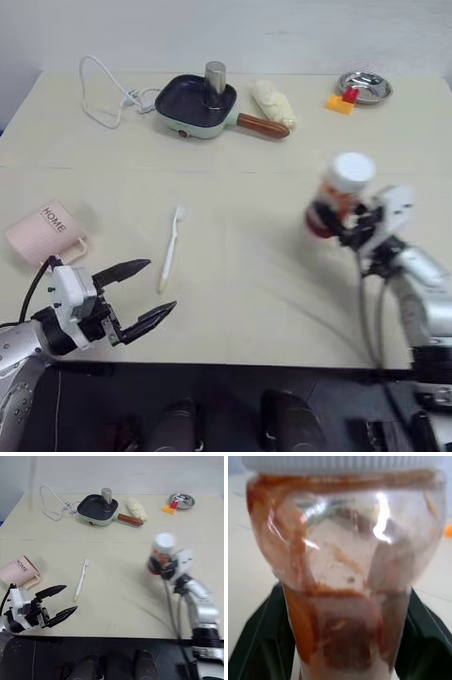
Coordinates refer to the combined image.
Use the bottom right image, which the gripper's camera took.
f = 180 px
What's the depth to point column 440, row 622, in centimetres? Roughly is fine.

7

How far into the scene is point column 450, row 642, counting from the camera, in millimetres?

64

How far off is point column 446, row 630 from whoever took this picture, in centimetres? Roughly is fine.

7

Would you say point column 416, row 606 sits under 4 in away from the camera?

Yes.

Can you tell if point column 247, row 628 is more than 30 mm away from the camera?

Yes.

